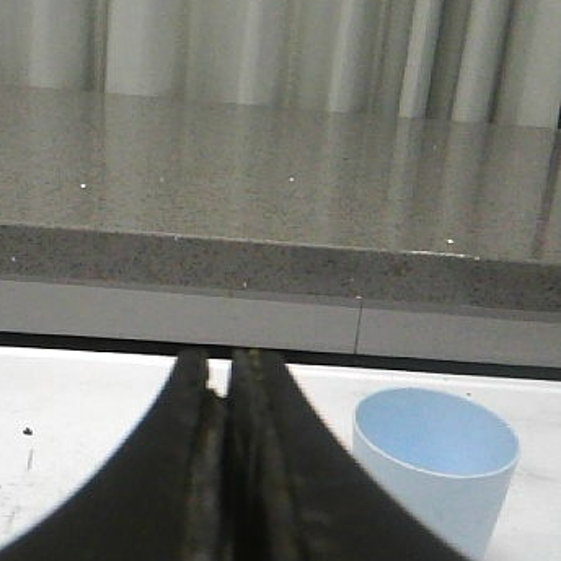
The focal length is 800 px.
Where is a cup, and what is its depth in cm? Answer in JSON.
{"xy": [434, 449], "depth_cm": 41.1}
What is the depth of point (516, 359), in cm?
61.6
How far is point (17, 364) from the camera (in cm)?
57.1
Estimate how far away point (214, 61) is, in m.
1.189
